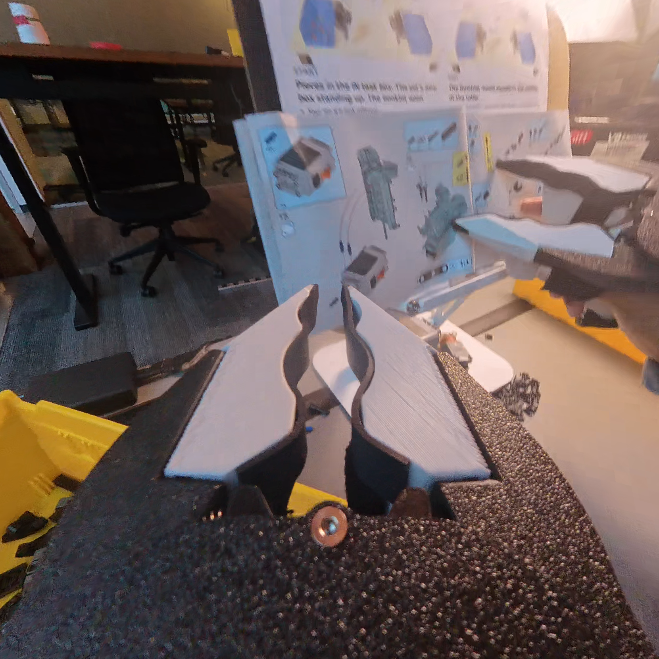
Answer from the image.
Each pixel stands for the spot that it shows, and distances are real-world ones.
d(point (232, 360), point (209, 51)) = 254.2 cm
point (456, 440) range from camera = 7.1 cm
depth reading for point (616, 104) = 49.2 cm
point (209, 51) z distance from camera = 188.7 cm
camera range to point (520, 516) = 5.7 cm
